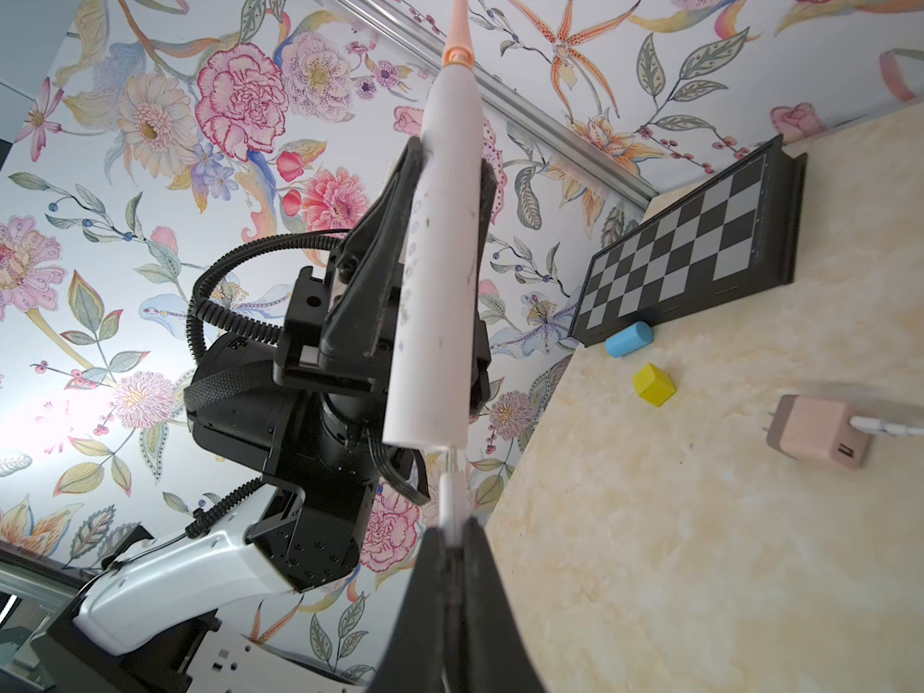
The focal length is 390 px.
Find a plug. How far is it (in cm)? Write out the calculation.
Pixel: (813, 434)
Edge pixels: (814, 460), (824, 399)
Size in pixels = √((824 - 814)² + (460 - 399)²) = 62 px
Actual size ≈ 4.1 cm
Depth = focal length × actual size / size in pixels = 390 × 4.1 / 62 = 25.8 cm
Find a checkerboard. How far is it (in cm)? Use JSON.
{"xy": [714, 251], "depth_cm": 42.0}
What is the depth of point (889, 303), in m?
0.28
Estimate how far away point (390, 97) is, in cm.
67.1
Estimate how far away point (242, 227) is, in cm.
65.8
